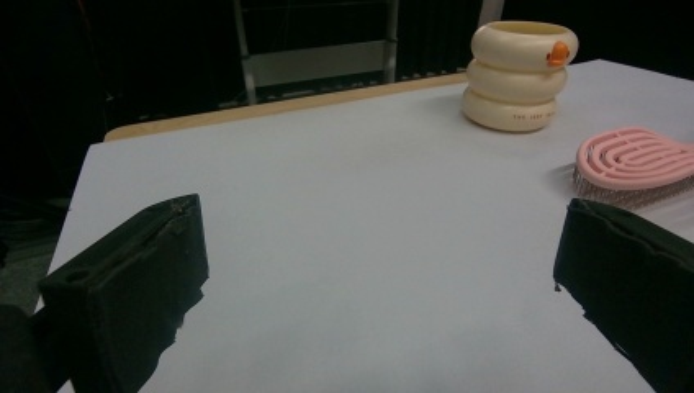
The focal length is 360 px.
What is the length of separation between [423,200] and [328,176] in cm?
8.7

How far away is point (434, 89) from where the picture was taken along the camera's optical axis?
0.512 metres

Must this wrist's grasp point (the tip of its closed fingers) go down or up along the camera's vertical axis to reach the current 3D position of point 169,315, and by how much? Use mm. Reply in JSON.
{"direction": "down", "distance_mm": 17}

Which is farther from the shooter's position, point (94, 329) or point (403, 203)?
point (403, 203)

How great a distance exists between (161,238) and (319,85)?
1.914 metres

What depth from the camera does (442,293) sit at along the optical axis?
0.209 metres

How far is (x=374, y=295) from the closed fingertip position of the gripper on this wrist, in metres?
0.108

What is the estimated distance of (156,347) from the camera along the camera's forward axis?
0.230 ft

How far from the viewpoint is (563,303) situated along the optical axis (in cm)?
20.2

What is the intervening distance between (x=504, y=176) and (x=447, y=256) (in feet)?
0.411

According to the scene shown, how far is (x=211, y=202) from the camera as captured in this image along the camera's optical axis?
287 millimetres

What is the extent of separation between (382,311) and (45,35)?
1.374 m

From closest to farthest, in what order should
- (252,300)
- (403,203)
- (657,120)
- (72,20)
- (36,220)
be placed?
1. (252,300)
2. (403,203)
3. (657,120)
4. (72,20)
5. (36,220)

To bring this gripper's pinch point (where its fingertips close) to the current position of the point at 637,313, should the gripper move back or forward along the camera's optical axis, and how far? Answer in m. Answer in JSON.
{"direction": "back", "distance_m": 0.044}

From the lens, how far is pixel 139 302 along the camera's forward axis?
6.5 cm

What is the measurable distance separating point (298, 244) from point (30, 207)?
1.417m

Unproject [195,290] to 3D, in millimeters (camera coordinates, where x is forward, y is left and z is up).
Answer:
(84, 36, -22)

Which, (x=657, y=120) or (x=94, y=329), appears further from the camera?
(x=657, y=120)

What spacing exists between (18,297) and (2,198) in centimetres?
35.7

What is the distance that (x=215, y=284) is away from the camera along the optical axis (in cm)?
21.6

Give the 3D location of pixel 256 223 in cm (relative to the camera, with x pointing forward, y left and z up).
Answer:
(26.3, 6.7, -1.9)

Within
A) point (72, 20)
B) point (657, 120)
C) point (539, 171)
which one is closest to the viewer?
point (539, 171)

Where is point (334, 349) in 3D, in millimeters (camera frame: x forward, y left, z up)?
(181, 6, -78)

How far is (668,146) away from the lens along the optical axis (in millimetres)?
298

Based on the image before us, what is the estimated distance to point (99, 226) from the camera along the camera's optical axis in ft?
0.862

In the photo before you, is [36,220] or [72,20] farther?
[36,220]

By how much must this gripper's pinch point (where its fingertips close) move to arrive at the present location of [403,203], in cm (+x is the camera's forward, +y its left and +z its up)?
(16.9, -3.5, 0.2)
